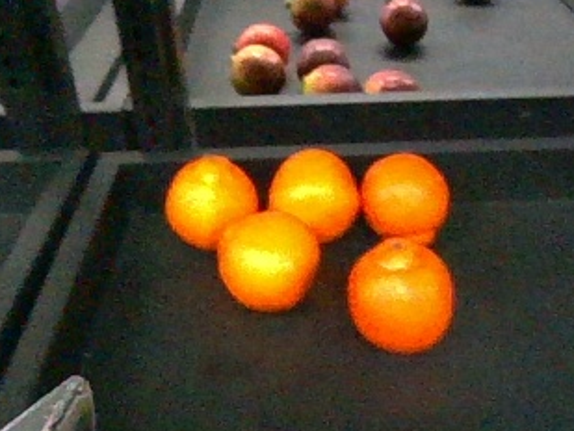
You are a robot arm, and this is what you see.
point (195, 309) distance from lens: 720 millimetres
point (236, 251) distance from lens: 683 millimetres
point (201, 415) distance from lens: 612 millimetres
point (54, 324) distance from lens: 625 millimetres
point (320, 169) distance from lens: 754 millimetres
